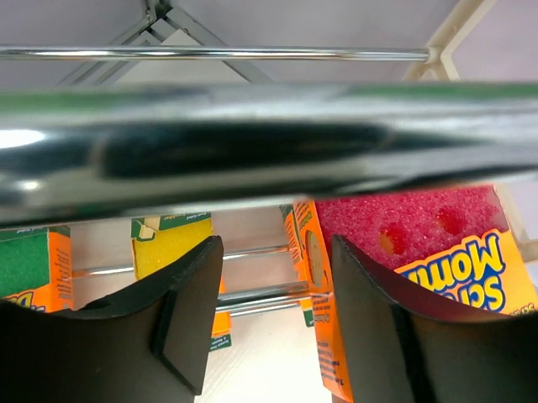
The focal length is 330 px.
> If someone pokes the right side of the rod at (245, 54) from the camera's perspective, does it slide closer or farther with respect to the orange pack at (36, 274)?
closer
> Starting at the orange pack at (36, 274) in the picture, which direction, left or right, leads horizontally to the rod at (245, 54)?
right
